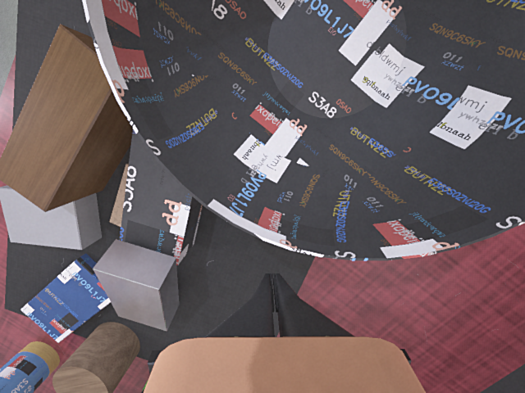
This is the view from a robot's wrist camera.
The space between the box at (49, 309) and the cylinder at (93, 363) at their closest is 1.5 centimetres.
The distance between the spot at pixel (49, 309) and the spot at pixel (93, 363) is 8.6 centimetres.
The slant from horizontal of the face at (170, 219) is 0°.
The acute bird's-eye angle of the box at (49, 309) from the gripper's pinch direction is 40°.
